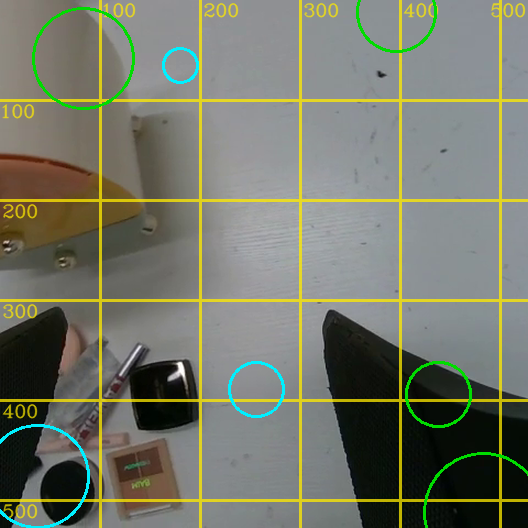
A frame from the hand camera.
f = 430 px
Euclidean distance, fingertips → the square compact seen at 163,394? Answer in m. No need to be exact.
0.31 m

